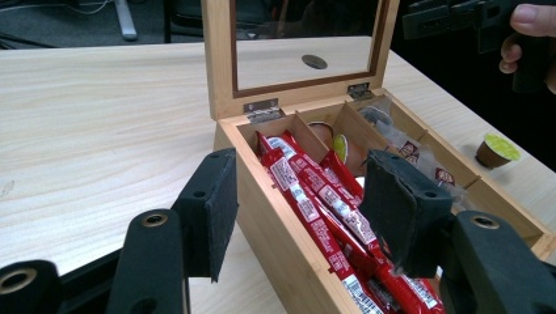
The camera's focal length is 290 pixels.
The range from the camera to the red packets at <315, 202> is 21.5 centimeters.
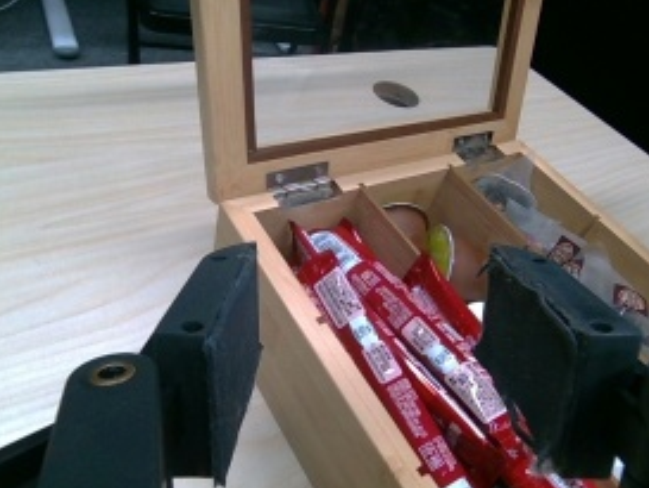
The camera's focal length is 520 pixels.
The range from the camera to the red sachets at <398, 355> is 21.3 centimeters.
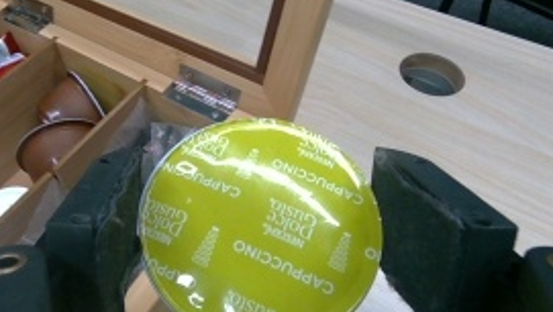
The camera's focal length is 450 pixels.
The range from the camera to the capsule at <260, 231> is 8.4 centimeters.
